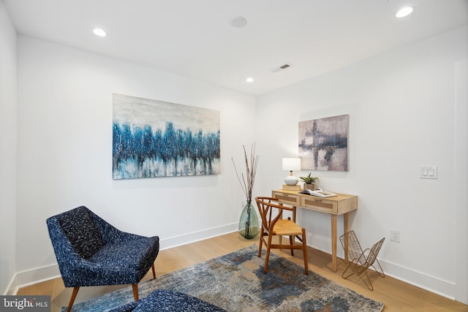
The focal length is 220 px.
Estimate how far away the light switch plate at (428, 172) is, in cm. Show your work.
Opposite edges: (420, 172), (437, 172)
Real span: about 17.1 cm
Span in the image = 437 - 420 = 17 px
Depth = focal length * real span / span in the image = 220 * 17.1 / 17 = 221.3 cm
